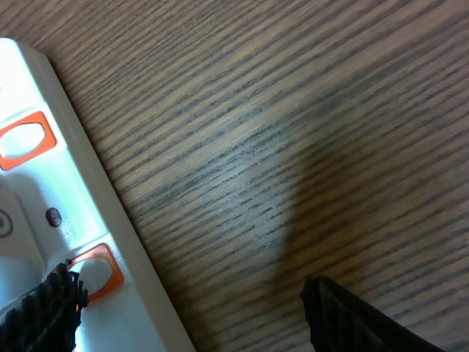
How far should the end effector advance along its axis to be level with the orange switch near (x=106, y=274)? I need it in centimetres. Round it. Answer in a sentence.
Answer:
The forward distance from the fingertips along the gripper's axis to the orange switch near (x=106, y=274) is 1 cm.
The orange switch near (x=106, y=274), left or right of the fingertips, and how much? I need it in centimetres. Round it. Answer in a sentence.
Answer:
The lateral shift required before the jaws line up with the orange switch near (x=106, y=274) is 3 cm to the left.
